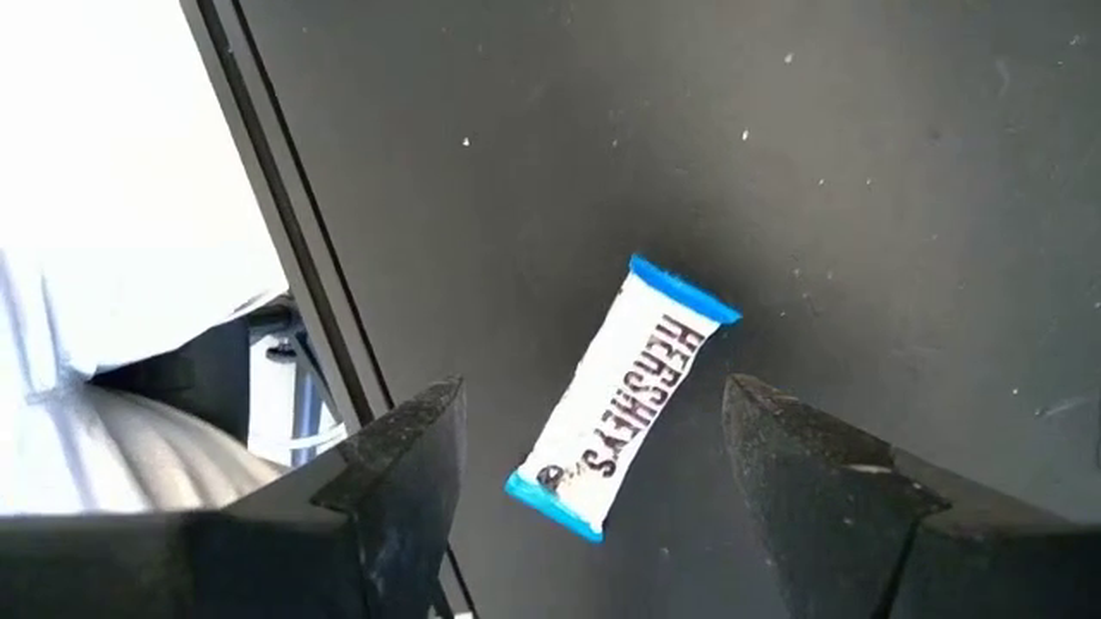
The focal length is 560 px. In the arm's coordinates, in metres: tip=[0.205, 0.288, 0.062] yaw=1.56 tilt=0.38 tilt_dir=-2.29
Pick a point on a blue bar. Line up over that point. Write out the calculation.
Blue bar: at (623, 396)
Where the gripper would land: (638, 355)
Offset right in the image ≈ -0.003 m
Offset up in the image ≈ -0.012 m
Image right, in the arm's axes = (cos(yaw), sin(yaw)) = (cos(1.56), sin(1.56)) = (0.011, 1.000)
Image up, in the arm's axes = (-sin(yaw), cos(yaw)) = (-1.000, 0.011)
Move = offset right * image right + offset up * image up = -0.003 * (0.011, 1.000) + (-0.012) * (-1.000, 0.011) = (0.012, -0.003) m
Goal = tip + move = (0.205, 0.288) + (0.012, -0.003) = (0.217, 0.285) m
Distance to move = sqrt(0.012^2 + (-0.003)^2) = 0.012 m
Lined up to begin with (within 0.02 m)? 0.012 < 0.02, so yes
